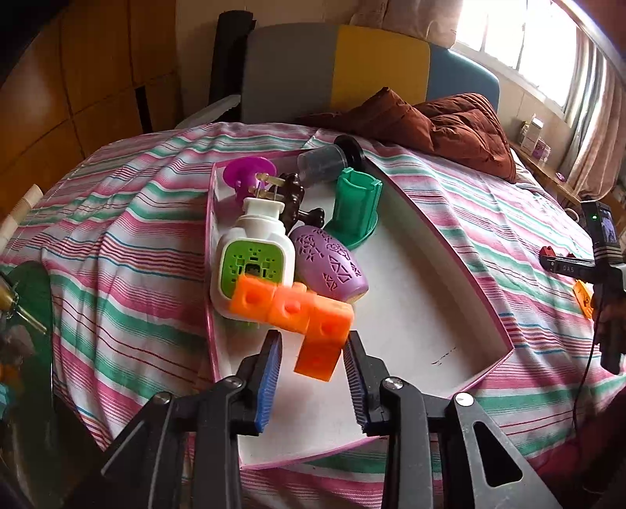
**Locate the pink-rimmed tray and estimate the distance from the camera (mm).**
x=462, y=270, 167 millimeters

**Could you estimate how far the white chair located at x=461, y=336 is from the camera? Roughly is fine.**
White chair not found.

**orange blocks visible? Write 1 for yes and 0 for no.**
1

**Give a pixel on a purple egg, and its distance along the optical axis in mm.**
x=333, y=266, 159 millimeters

**Depth of the point at x=255, y=396 from the viewer? Roughly is fine.**
69 millimeters.

